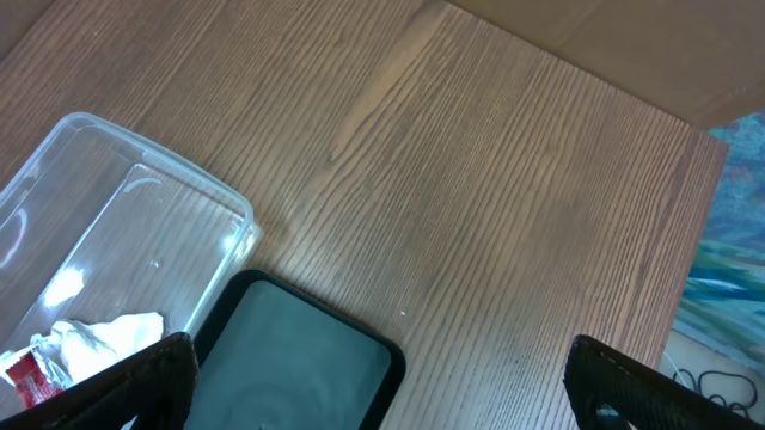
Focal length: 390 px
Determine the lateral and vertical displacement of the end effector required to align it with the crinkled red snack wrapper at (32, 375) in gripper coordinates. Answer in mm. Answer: 319 millimeters left, then 211 millimeters down.
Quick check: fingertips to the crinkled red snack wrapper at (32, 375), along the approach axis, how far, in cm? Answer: 18.5 centimeters.
